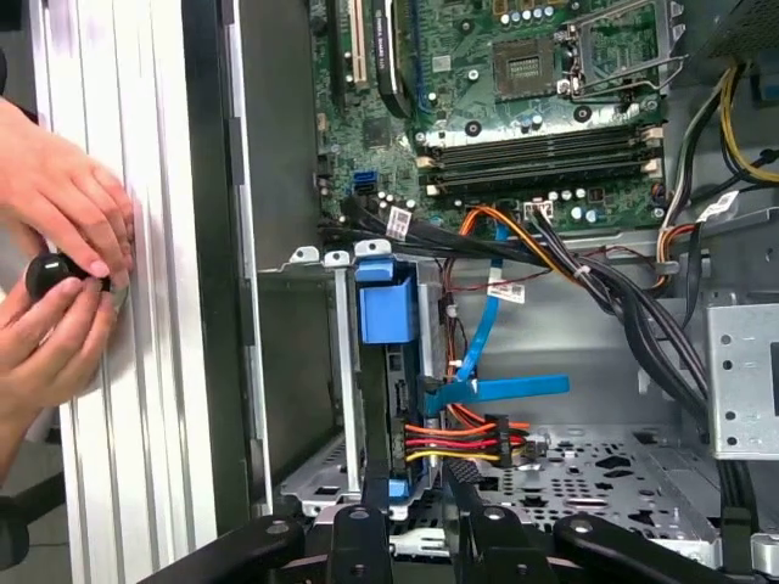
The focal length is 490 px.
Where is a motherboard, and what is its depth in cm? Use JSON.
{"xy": [520, 106], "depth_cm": 34.1}
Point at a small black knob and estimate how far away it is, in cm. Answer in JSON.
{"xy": [46, 270], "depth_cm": 39.7}
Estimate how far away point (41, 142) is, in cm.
41.1
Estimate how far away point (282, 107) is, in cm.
29.9
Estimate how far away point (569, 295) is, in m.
0.353
